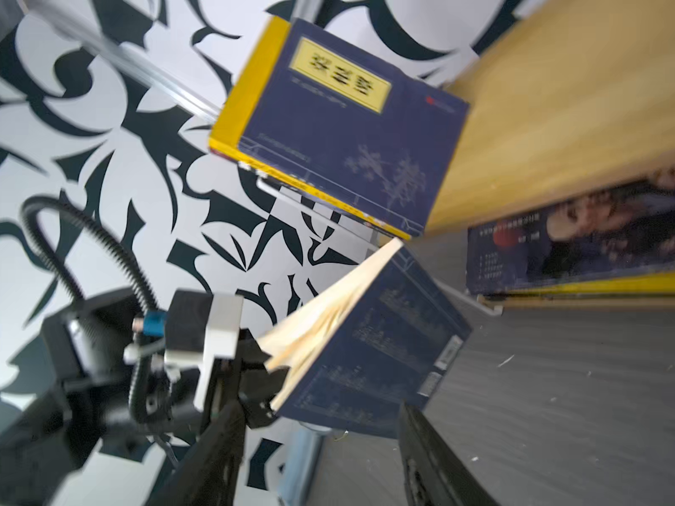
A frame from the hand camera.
(1) In pixel coordinates with the origin at the top-left and y increasing downward, which has the larger y value: the navy book @ (368, 346) or the matching book @ (326, 118)?
Solution: the navy book
(2) If a horizontal line sweeps down the photo from its top edge, which would it touch first, the navy book @ (368, 346) or the matching book @ (326, 118)?
Solution: the matching book
